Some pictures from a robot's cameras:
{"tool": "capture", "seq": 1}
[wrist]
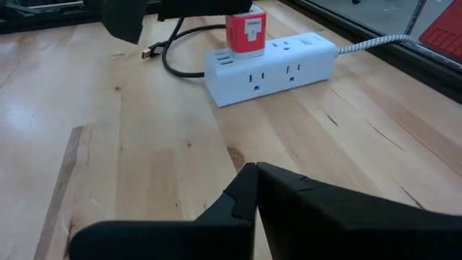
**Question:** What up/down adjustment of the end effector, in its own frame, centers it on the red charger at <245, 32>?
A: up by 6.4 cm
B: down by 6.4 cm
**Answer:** A: up by 6.4 cm

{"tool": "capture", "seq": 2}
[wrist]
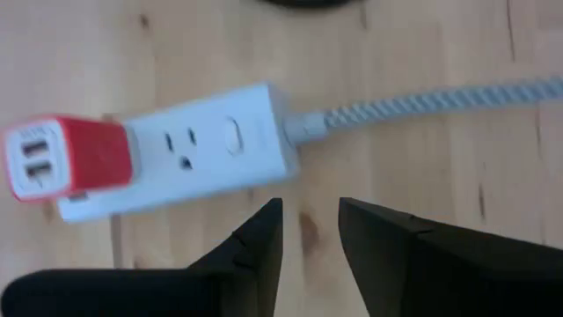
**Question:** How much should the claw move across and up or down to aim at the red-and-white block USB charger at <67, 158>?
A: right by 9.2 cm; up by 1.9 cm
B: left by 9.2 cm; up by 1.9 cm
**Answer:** B: left by 9.2 cm; up by 1.9 cm

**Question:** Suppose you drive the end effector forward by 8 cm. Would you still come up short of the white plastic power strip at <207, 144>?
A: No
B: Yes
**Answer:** A: No

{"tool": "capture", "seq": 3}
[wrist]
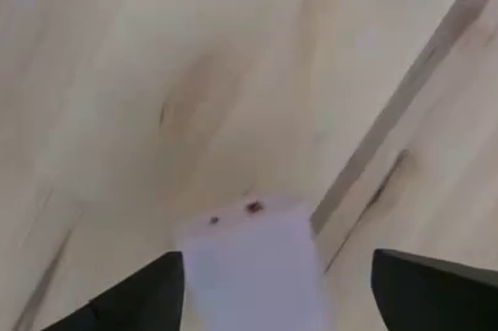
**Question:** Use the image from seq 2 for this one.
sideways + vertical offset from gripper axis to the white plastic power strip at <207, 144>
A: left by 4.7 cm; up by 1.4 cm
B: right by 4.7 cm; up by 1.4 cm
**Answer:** A: left by 4.7 cm; up by 1.4 cm

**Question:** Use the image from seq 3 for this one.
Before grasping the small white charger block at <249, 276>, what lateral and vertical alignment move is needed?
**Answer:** left by 0.7 cm; down by 0.8 cm

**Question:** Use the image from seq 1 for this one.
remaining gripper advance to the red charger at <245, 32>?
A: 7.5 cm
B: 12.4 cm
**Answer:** B: 12.4 cm

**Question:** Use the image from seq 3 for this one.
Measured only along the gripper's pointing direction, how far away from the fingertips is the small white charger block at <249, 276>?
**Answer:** 0.7 cm

